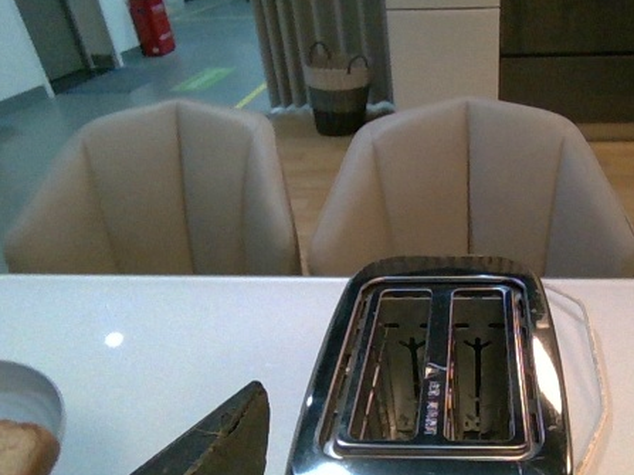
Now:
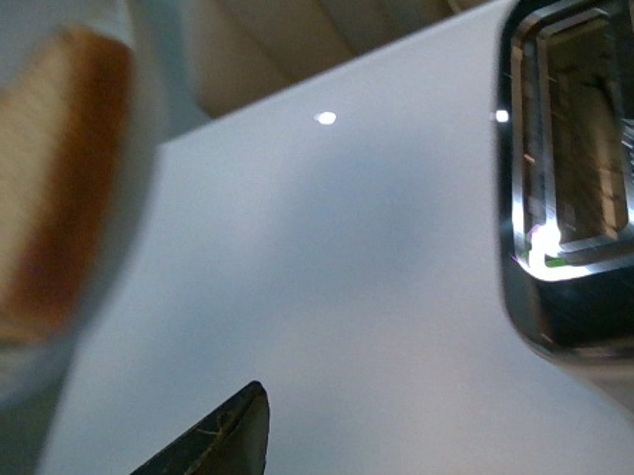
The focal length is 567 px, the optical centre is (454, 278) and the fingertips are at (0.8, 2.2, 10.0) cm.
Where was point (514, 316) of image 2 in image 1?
out of view
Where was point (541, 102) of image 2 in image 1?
[368, 335]
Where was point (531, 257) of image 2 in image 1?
[323, 440]
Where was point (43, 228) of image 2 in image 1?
out of view
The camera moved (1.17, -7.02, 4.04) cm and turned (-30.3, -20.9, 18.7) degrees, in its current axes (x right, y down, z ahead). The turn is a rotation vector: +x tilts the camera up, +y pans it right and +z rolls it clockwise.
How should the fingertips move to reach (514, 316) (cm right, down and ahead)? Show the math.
Match in image 1: out of view, so can't triangulate
Depth by eye ≈ 28.5 cm
Right of the camera = (x − centre x) × depth / focal length = (514 − 454) × 28.5 / 567 = 3.0 cm
Down from the camera = (y − centre y) × depth / focal length = (316 − 278) × 28.5 / 567 = 1.9 cm
Offset = (right, down, depth) − fingertips = (3.0, 1.9, 28.5) − (0.8, 2.2, 10.0) = (2.2, -0.3, 18.5) cm
Between the fingers? no
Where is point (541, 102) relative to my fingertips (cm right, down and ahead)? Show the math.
Match in image 1: (368, 335)
Lens distortion: small
Corrected for the turn = (368, 335) rotated by (30.3, 20.9, -18.7) degrees = (552, 11)
Parallax in y = 11 − 102 = -91 px
Pixels from centre = 11 − 278 = -267 px
Depth = (focal length × move down − pixels from centre × move ahead) / parallax = (567 × (-7.02) − (-267) × 4.04) / (-91) = (-3980.34 − (-1078.68)) / (-91) = -2901.66 / (-91) = 31.9 cm
Right of the camera = (x − centre x) × depth / focal length = (541 − 454) × 31.9 / 567 = 4.9 cm
Down from the camera = (y − centre y) × depth / focal length = (102 − 278) × 31.9 / 567 = -9.9 cm
Offset = (right, down, depth) − fingertips = (4.9, -9.9, 31.9) − (0.8, 2.2, 10.0) = (4.1, -12.1, 21.9) cm
Between the fingers? no
